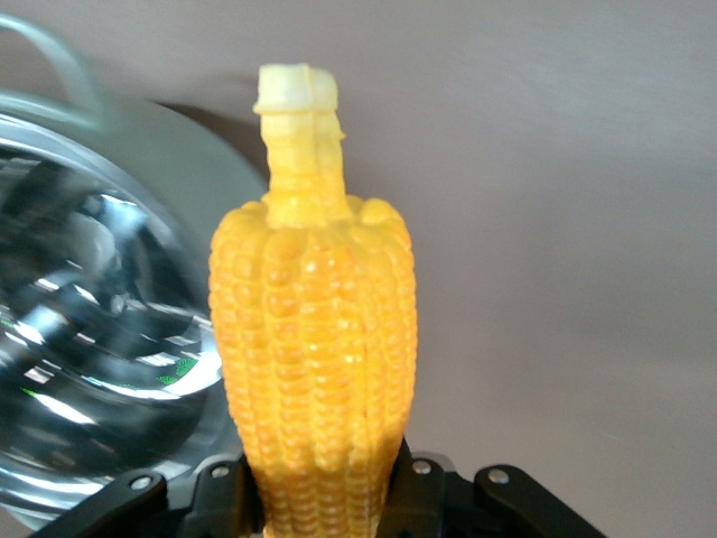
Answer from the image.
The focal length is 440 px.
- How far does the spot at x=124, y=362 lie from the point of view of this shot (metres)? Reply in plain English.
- The image puts the spot at x=124, y=362 at a depth of 0.314 m.
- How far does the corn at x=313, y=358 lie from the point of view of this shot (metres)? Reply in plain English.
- The image puts the corn at x=313, y=358 at a depth of 0.094 m.
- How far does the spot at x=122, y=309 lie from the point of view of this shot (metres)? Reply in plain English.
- The image puts the spot at x=122, y=309 at a depth of 0.303 m.
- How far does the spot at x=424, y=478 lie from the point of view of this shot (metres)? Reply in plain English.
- The image puts the spot at x=424, y=478 at a depth of 0.111 m.
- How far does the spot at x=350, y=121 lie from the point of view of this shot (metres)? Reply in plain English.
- The image puts the spot at x=350, y=121 at a depth of 0.295 m.
